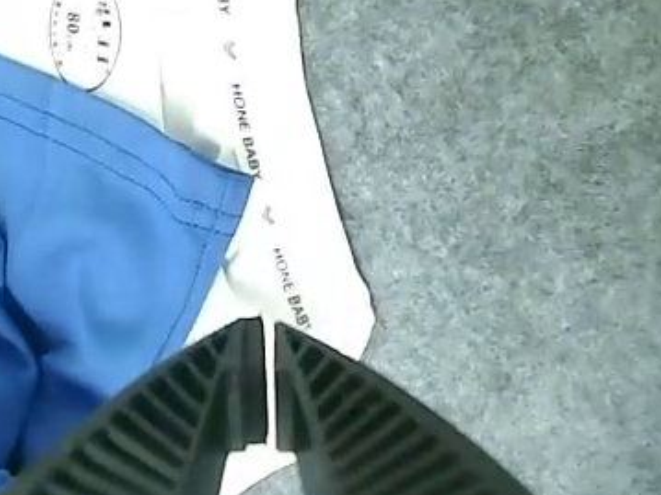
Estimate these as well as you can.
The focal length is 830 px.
Say how far pixel (521, 102) is from pixel (650, 67). Use cm.
Answer: Approximately 3.5 centimetres.
Camera distance of pixel (10, 427)? Use cm.
Answer: Approximately 24.3 centimetres.
I'd like the distance from the camera to pixel (586, 379). Use cm.
Answer: Approximately 25.0 centimetres.
How far away does pixel (650, 67) sit from the point where this was shot? Use cm.
Answer: Approximately 22.6 centimetres.
Estimate depth: pixel (521, 102). Use cm.
Answer: Approximately 23.2 centimetres.
Need depth of pixel (439, 24) from the camera. Use cm.
Answer: Approximately 22.8 centimetres.
